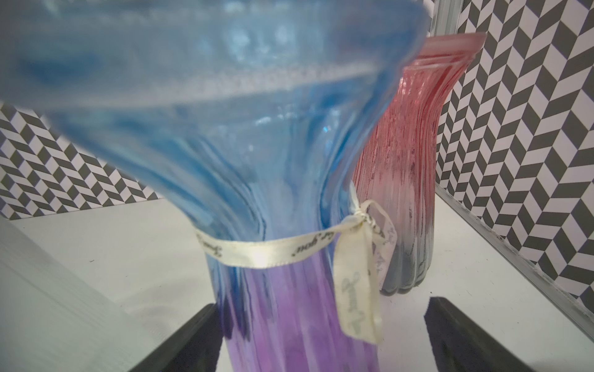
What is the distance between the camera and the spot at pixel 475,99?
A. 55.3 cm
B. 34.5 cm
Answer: B
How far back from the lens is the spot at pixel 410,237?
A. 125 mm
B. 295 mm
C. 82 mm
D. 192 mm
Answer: D
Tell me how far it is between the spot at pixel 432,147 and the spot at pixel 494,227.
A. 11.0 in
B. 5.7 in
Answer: A
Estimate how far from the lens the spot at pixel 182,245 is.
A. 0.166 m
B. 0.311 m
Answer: B
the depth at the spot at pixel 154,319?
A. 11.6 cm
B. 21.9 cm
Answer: B
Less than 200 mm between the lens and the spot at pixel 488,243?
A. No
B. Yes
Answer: A
